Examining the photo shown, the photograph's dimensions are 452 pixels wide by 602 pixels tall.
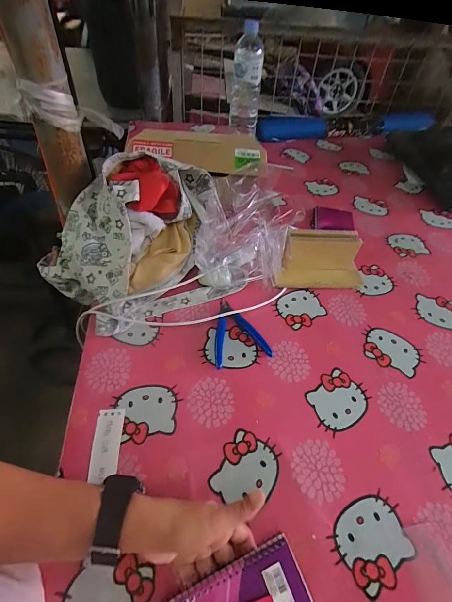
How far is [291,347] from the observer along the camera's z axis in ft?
1.64

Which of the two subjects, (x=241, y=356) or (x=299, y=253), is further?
(x=299, y=253)

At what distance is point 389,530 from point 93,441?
0.35m

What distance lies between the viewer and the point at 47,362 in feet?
4.53

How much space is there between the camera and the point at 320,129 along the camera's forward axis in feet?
3.19

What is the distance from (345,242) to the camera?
0.56 meters

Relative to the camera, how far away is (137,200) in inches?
20.10

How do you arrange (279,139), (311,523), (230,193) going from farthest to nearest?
(279,139), (230,193), (311,523)

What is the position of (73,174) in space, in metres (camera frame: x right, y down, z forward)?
(-0.250, -0.208, 0.537)

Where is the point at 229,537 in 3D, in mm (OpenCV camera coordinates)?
(3, 236, 327)

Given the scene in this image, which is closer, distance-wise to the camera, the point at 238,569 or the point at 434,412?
the point at 238,569

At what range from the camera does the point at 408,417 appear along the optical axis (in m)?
0.44

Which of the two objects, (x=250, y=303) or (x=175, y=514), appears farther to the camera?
(x=250, y=303)

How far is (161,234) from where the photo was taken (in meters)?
0.56

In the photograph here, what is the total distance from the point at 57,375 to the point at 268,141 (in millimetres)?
1200

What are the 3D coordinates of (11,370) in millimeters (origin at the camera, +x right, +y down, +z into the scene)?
(-905, 294, 1385)

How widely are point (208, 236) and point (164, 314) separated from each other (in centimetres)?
14.5

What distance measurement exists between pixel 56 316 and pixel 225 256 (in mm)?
1143

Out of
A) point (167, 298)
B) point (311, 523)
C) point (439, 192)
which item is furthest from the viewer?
point (439, 192)

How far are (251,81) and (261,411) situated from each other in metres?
0.80

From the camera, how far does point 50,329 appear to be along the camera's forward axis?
4.651 feet

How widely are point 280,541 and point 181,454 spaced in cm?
13.9

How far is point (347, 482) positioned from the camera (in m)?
0.39
